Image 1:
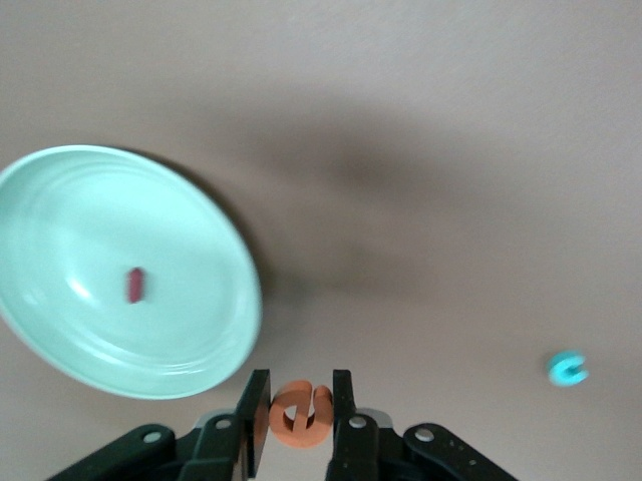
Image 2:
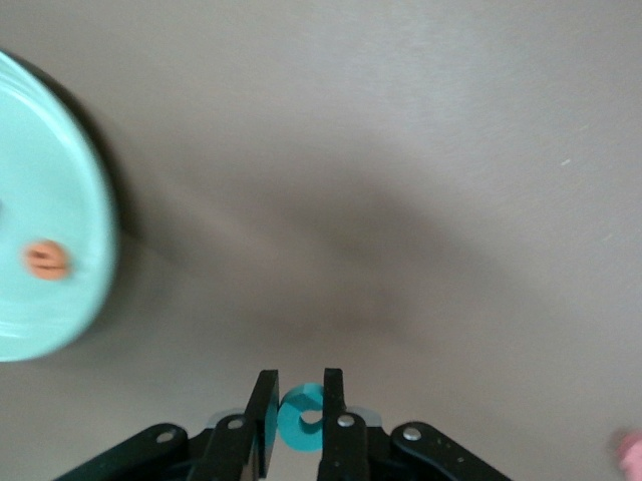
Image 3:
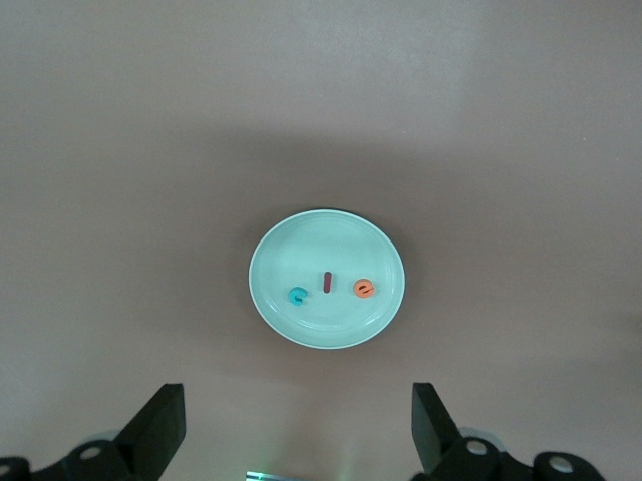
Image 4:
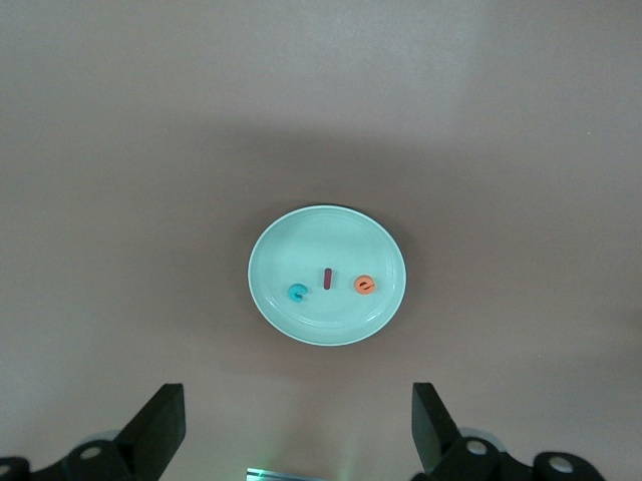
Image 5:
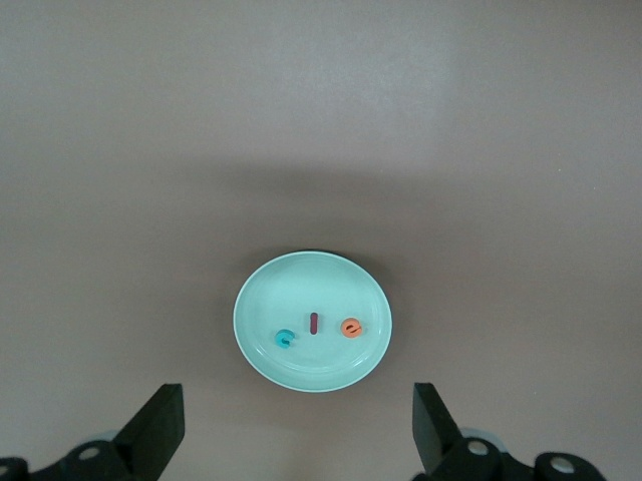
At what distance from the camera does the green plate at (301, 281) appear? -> 48.7 centimeters
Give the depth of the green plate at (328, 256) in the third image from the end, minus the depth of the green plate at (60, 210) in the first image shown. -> 23.1 centimeters
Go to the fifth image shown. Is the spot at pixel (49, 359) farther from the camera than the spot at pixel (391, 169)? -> Yes
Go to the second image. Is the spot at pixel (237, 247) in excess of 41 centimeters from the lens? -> No
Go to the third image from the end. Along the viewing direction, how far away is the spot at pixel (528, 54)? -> 40.5 centimeters
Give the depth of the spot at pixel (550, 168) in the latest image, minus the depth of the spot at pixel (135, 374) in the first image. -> 12.9 centimeters
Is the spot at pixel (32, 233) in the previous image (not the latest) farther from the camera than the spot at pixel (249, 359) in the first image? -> Yes
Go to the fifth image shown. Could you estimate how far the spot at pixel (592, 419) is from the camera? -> 53.9 centimeters
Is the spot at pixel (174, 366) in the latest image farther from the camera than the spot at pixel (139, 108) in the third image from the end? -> Yes
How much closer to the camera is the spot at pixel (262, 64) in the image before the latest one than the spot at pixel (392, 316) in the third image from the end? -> 8.2 centimeters
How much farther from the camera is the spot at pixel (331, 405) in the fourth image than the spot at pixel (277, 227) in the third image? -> 13.0 centimeters
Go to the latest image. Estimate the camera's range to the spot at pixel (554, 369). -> 51.7 centimeters
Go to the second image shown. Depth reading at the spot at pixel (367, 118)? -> 20.6 centimeters
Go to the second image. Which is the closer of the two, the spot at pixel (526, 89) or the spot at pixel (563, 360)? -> The spot at pixel (526, 89)
